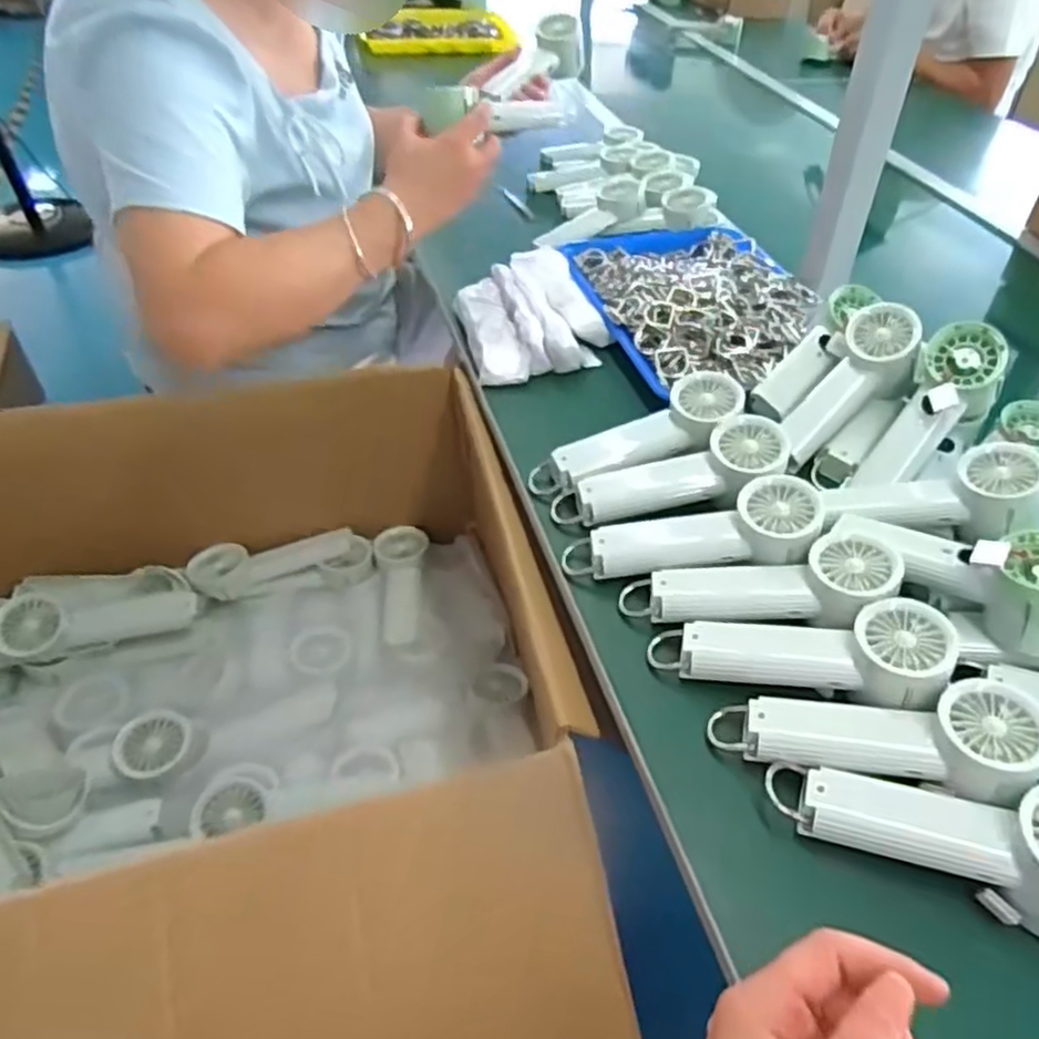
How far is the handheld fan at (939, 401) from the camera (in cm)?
66.0
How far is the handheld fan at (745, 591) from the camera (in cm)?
54.2
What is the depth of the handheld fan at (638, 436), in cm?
64.4
